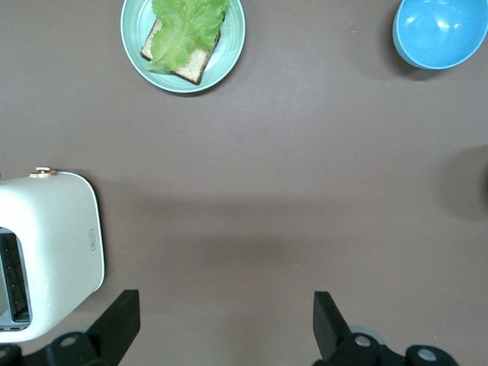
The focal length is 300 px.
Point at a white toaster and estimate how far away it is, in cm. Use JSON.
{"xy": [51, 251], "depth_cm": 40.7}
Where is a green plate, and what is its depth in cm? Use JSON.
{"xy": [138, 18], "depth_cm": 47.8}
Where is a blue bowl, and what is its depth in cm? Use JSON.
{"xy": [438, 33], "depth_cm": 46.9}
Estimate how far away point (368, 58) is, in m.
0.487
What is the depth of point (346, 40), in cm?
48.4
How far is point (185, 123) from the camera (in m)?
0.513
